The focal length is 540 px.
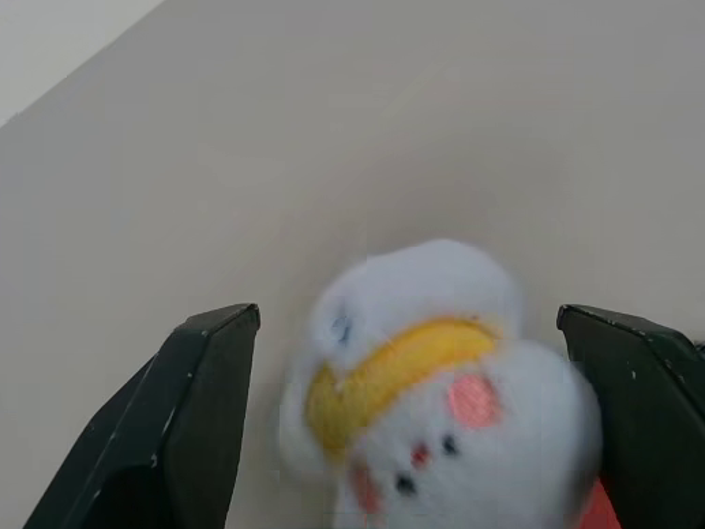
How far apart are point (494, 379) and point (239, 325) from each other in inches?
1.73

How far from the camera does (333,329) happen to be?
0.323ft

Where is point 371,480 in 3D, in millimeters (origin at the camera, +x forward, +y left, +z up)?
(84, -3, -34)

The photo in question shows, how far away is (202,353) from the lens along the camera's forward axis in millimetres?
74

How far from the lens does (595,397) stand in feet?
0.279

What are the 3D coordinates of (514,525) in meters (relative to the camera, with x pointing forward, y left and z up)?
(0.075, -0.023, -0.038)

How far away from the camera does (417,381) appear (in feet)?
0.284

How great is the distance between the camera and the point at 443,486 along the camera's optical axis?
7.6cm

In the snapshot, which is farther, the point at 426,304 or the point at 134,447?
the point at 426,304

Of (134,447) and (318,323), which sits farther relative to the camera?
(318,323)

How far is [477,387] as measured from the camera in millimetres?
82

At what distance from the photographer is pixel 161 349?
7.5 cm

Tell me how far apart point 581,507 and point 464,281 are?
4.3 centimetres

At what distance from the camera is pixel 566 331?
0.101 m

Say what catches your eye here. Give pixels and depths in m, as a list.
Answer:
- small white plush charm (428,383): 0.085 m

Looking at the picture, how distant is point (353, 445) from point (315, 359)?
1.8 cm
